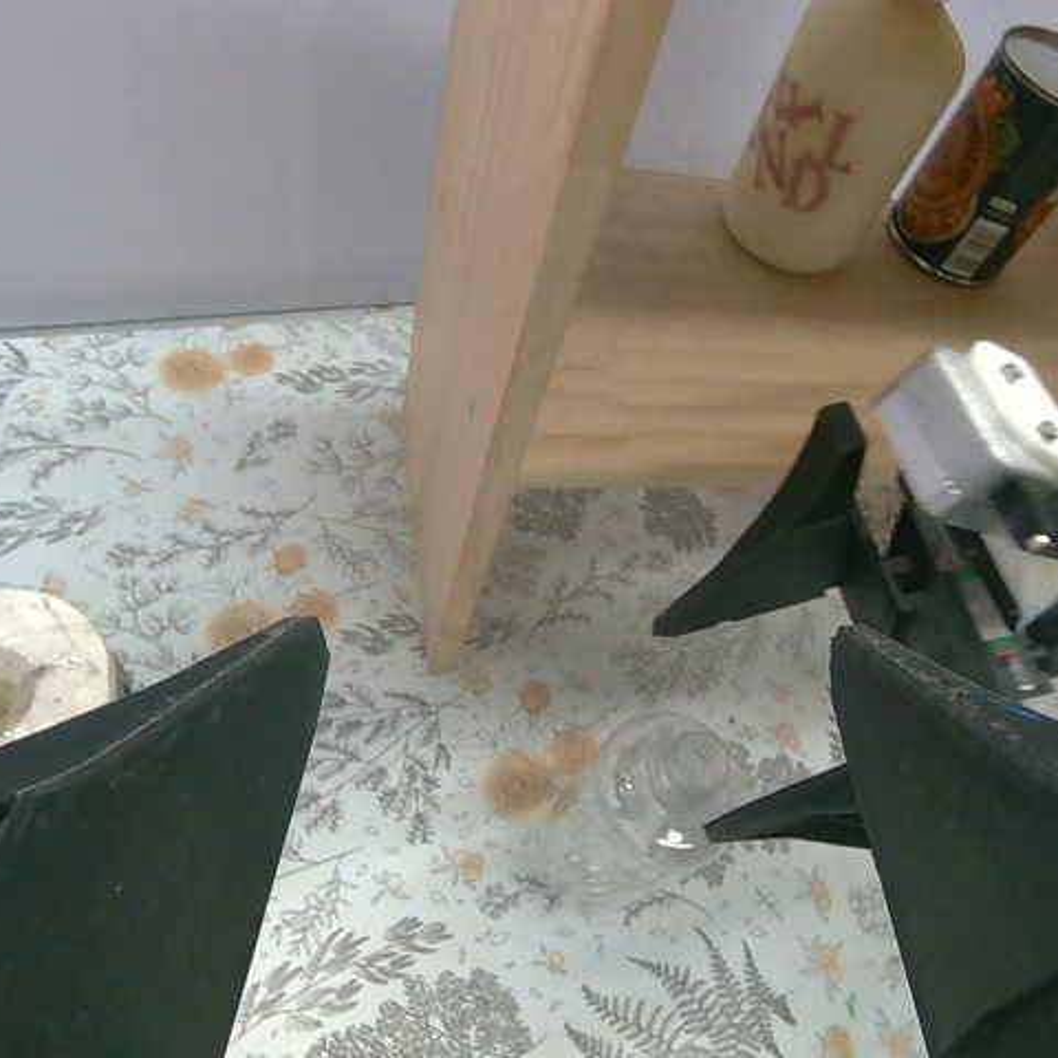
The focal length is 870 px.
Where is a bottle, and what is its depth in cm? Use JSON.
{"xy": [871, 71], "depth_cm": 36.5}
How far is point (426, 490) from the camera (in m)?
0.501
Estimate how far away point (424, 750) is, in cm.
49.3
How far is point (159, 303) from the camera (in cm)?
59.8
